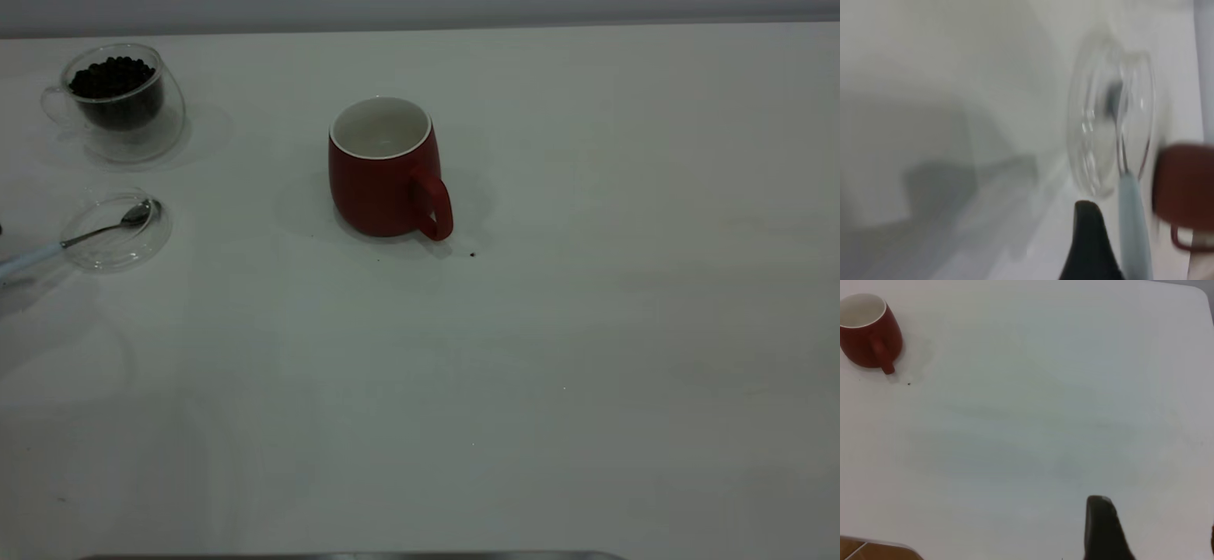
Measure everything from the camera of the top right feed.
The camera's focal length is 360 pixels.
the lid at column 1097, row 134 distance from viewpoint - 21.9 centimetres
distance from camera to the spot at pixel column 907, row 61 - 9.3 centimetres
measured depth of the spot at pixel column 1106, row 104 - 22.8 centimetres
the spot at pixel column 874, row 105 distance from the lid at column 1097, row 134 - 15.5 centimetres
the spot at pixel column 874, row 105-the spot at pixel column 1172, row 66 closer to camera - the spot at pixel column 874, row 105
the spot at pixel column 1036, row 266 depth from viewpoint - 16.7 centimetres
